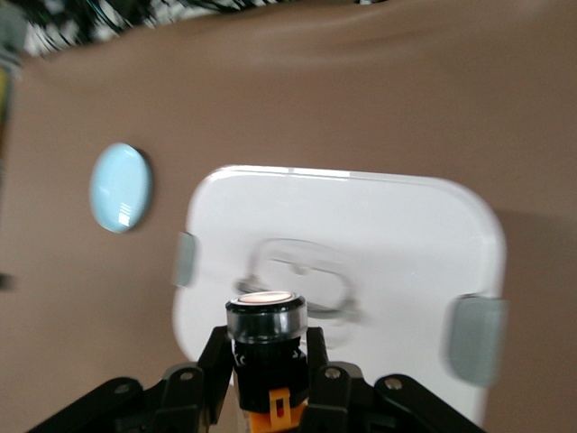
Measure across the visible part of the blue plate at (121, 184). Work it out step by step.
Physical span ≈ 18.9 cm
Edges: (121, 143), (121, 232)
Apparent span = 232 − 143 = 89 px
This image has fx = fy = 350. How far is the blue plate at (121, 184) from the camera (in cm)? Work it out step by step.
Distance from the camera = focal length × physical span / apparent span = 350 × 18.9 / 89 = 74.3 cm
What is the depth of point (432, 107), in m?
0.437
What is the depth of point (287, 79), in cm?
55.6
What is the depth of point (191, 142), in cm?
65.8
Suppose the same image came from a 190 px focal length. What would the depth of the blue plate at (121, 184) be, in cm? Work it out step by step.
Distance from the camera = focal length × physical span / apparent span = 190 × 18.9 / 89 = 40.3 cm
